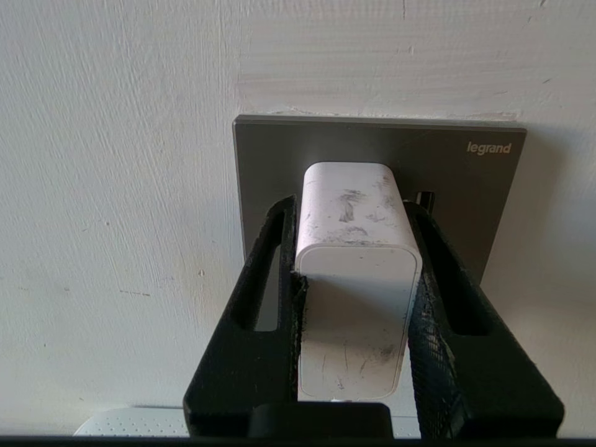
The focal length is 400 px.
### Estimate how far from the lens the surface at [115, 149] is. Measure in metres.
0.140 m

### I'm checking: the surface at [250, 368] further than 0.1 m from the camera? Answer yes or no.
no

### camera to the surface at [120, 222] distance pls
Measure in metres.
0.155 m

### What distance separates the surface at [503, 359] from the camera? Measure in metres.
0.072 m

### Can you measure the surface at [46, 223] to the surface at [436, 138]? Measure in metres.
0.145 m

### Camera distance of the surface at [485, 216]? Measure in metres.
0.133 m

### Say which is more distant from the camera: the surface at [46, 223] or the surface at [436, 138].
the surface at [46, 223]

